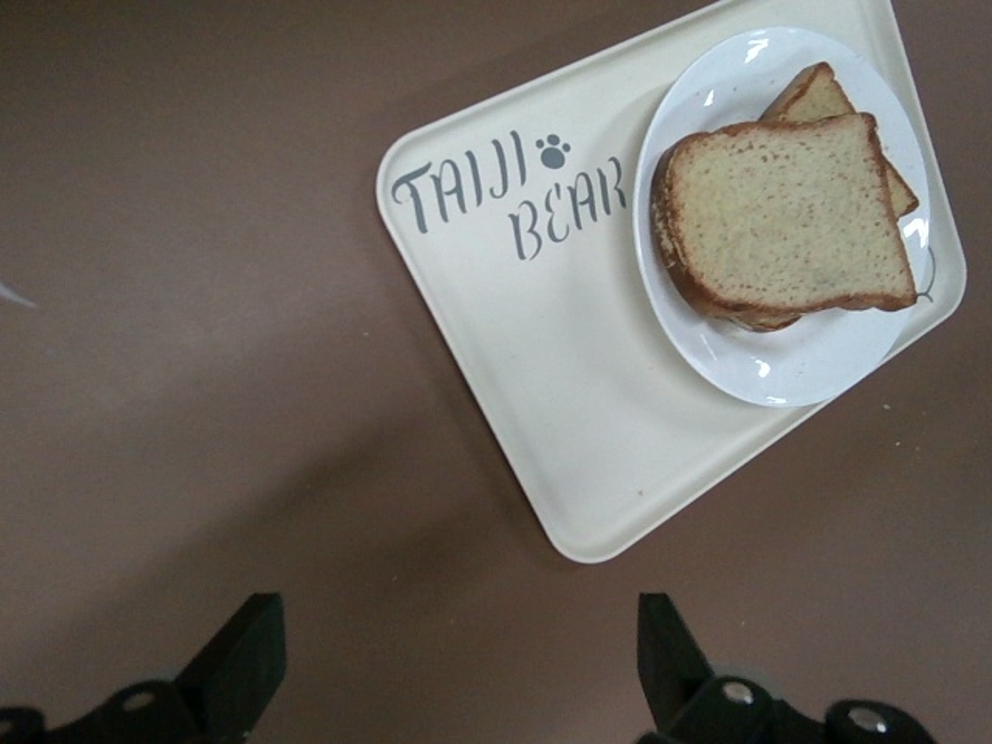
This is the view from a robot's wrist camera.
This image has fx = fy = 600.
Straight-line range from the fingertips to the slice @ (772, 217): 0.268 m.
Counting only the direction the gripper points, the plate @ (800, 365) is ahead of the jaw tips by 0.243 m.
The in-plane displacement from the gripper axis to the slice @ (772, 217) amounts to 0.157 m right and 0.135 m up.
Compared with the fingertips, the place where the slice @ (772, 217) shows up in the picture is higher.
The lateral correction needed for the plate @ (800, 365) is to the right.
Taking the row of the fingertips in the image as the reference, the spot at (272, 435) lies above it.
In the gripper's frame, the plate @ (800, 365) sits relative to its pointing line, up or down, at 0.051 m up.
